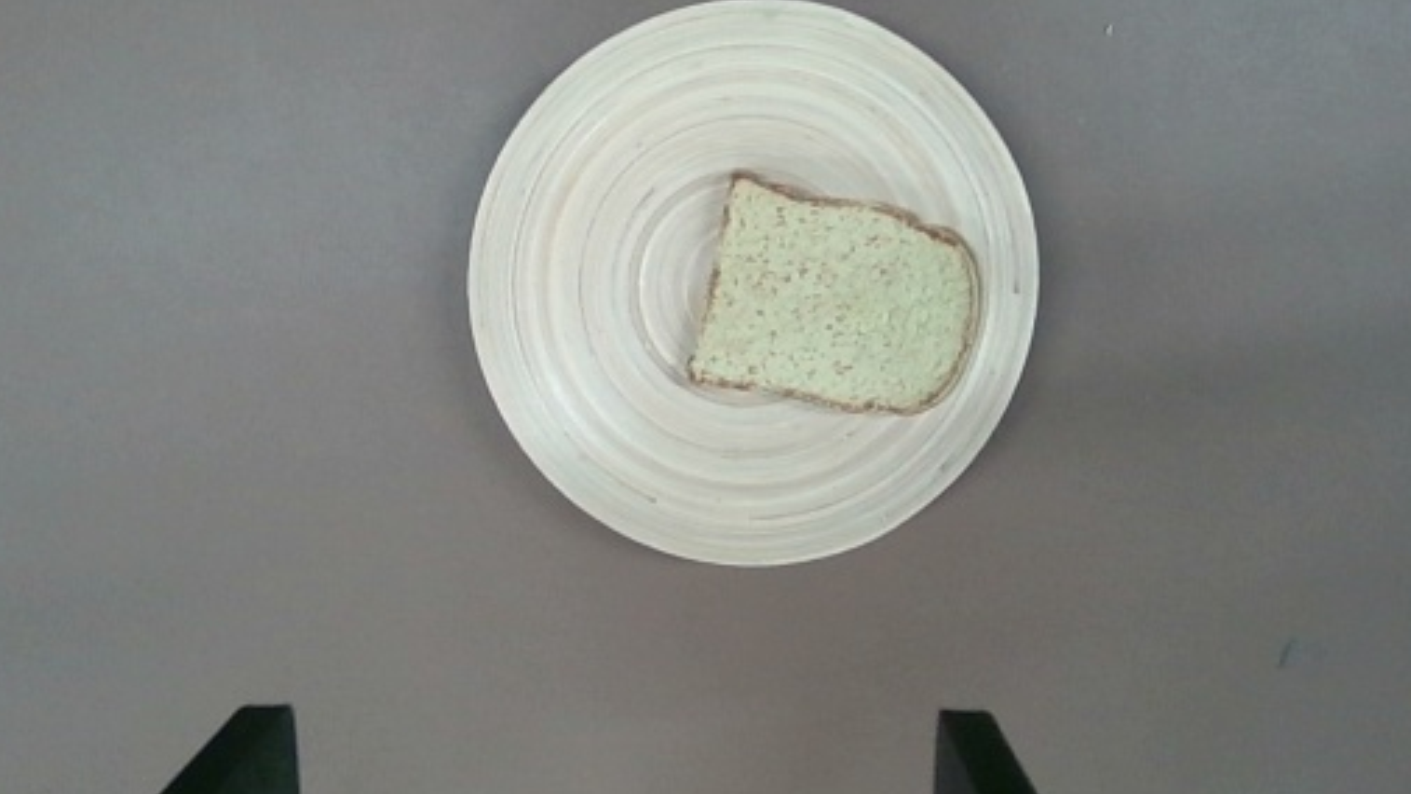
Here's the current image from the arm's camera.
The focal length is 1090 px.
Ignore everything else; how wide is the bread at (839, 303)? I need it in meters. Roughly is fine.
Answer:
0.14 metres.
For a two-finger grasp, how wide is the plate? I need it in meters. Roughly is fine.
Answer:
0.30 metres.
